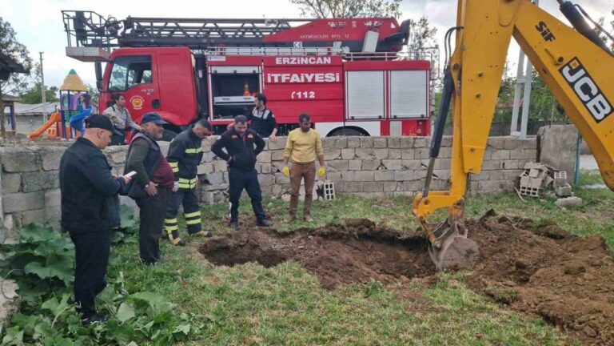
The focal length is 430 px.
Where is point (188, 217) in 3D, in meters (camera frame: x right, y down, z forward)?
(-1.71, 0.64, 6.27)

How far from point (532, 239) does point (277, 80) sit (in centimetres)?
736

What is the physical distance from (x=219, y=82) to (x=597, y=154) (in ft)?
29.2

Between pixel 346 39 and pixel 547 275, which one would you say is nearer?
pixel 547 275

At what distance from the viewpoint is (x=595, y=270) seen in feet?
14.5

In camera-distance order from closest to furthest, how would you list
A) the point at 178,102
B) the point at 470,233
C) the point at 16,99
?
the point at 470,233 < the point at 178,102 < the point at 16,99

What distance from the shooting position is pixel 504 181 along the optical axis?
9.14 m

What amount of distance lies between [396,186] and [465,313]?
17.8 ft

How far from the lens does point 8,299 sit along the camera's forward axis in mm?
3352

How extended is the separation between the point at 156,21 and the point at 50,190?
832cm

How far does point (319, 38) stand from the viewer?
12562 mm

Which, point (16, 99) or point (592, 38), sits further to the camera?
point (16, 99)

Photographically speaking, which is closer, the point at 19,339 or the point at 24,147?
the point at 19,339

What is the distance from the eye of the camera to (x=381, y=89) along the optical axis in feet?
37.9

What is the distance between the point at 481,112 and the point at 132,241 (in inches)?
180

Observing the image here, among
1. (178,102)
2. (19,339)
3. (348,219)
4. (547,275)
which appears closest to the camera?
(19,339)

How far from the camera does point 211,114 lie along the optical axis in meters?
11.1

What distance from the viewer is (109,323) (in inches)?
132

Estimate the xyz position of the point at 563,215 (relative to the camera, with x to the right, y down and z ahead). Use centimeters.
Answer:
(438, 72, 743)

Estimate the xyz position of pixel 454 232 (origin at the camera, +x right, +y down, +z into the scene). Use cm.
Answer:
(160, 65, 471)

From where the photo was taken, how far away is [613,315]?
3449mm

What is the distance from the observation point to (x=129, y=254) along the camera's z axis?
5.30m

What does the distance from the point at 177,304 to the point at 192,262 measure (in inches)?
44.7
